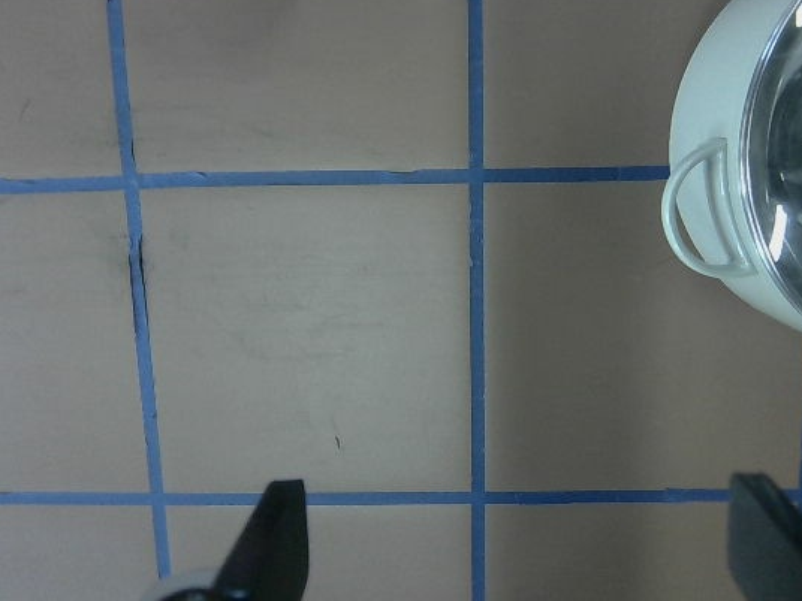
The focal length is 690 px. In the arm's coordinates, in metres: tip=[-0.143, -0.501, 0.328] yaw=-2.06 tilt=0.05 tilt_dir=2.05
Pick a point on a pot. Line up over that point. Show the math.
Pot: pixel (715, 78)
Going straight down, the gripper lands at: (487, 257)
Offset right in the picture ≈ 0.122 m
Offset up in the picture ≈ 0.114 m
Picture right, in the arm's axes = (cos(yaw), sin(yaw)) = (cos(-2.06), sin(-2.06)) = (-0.470, -0.883)
Picture up, in the arm's axes = (-sin(yaw), cos(yaw)) = (0.883, -0.470)
Move = offset right · picture right + offset up · picture up = 0.122 · (-0.470, -0.883) + 0.114 · (0.883, -0.470) = (0.043, -0.161) m
New position = tip + move = (-0.143, -0.501) + (0.043, -0.161) = (-0.100, -0.662) m
Distance to move = √(0.043² + (-0.161)²) = 0.167 m
Lined up already (within 0.02 m)? 0.167 ≥ 0.02, so no
